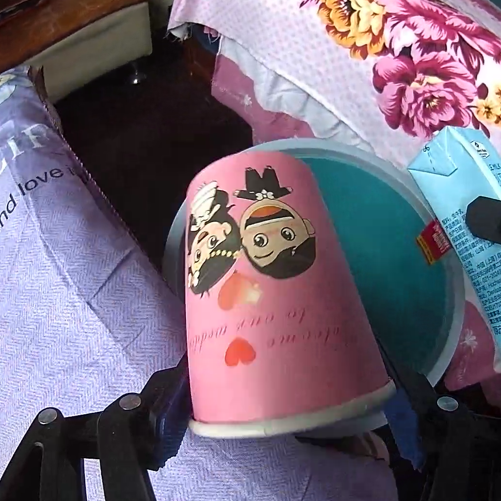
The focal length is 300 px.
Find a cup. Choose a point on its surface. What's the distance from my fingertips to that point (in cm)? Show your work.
Where the fingertips would meet: at (286, 347), depth ≈ 13.1 cm
Cup: at (282, 349), depth ≈ 7.2 cm
Ahead = object depth - fingertip depth = 7.2 - 13.1 = -5.9 cm
Right of the fingertips ≈ -0.1 cm
Down from the fingertips ≈ -1.5 cm
Straight-line distance = √(ahead² + right² + down²) = √((-5.9)² + (-0.1)² + (-1.5)²) = 6.1 cm
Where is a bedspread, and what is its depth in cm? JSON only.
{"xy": [393, 52], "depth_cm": 25.7}
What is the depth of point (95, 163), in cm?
72.7
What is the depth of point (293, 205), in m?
0.093
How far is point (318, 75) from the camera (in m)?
0.348
